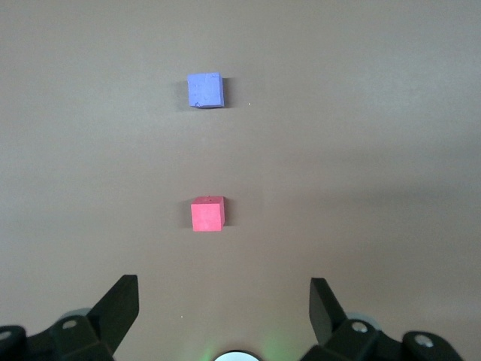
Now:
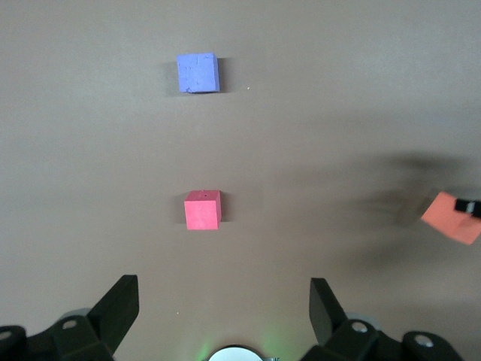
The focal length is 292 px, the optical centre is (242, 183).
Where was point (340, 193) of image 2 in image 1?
[334, 199]
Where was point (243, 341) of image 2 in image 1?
[245, 346]
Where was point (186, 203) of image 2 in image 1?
[192, 206]
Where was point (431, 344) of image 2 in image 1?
on the gripper
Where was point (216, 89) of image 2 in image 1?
[221, 104]
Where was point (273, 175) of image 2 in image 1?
[272, 182]
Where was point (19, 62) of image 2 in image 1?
[50, 82]
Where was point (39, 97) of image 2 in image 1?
[64, 112]
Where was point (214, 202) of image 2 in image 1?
[218, 205]
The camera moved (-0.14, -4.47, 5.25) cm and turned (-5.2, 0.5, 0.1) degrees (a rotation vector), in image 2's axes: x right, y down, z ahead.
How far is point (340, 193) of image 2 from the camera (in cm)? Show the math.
Match in image 1: (334, 199)
Lens distortion: small
With the camera's turn undone = (334, 199) rotated by (5.2, -0.5, -0.1) degrees = (331, 172)
Shift in y = 172 − 193 = -21 px
Pixels from centre = 172 − 183 = -11 px
Depth = (focal length × move down − pixels from centre × move ahead) ÷ shift = (292 × (-4.47) − (-11) × 5.25) ÷ (-21) = (-1305.24 − (-57.75)) ÷ (-21) = -1247.49 ÷ (-21) = 59.4 cm
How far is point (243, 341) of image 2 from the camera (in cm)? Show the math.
Match in image 1: (245, 346)
Lens distortion: small
With the camera's turn undone = (245, 346) rotated by (5.2, -0.5, -0.1) degrees = (243, 313)
Shift in y = 313 − 341 = -28 px
Pixels from centre = 313 − 183 = 130 px
Depth = (focal length × move down − pixels from centre × move ahead) ÷ shift = (292 × (-4.47) − 130 × 5.25) ÷ (-28) = (-1305.24 − 682.5) ÷ (-28) = -1987.74 ÷ (-28) = 71.0 cm
